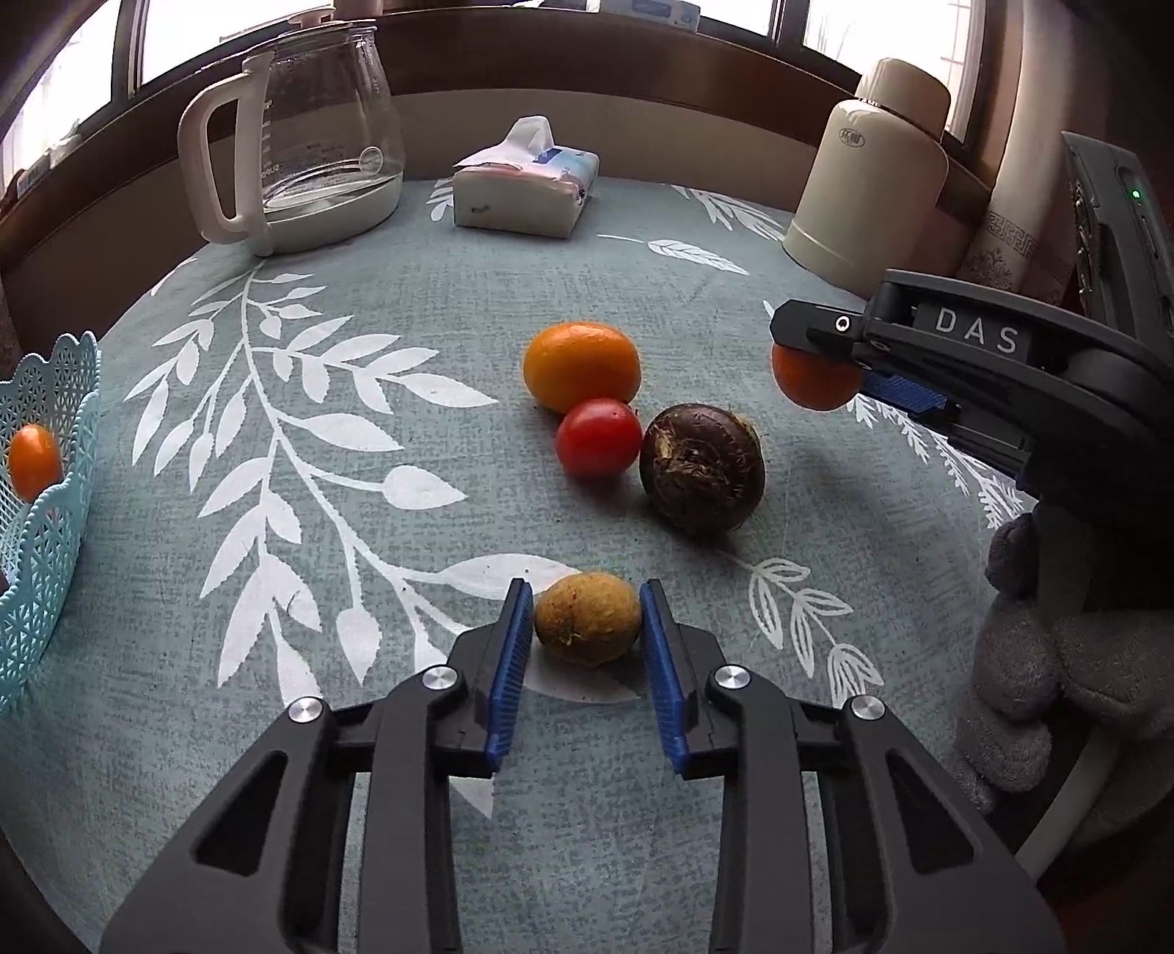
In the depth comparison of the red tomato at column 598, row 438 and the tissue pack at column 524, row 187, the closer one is the red tomato.
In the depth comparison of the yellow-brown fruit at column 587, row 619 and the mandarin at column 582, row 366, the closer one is the yellow-brown fruit.
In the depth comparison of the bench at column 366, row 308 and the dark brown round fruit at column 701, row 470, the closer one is the dark brown round fruit.
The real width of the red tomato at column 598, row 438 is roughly 2.9 cm.
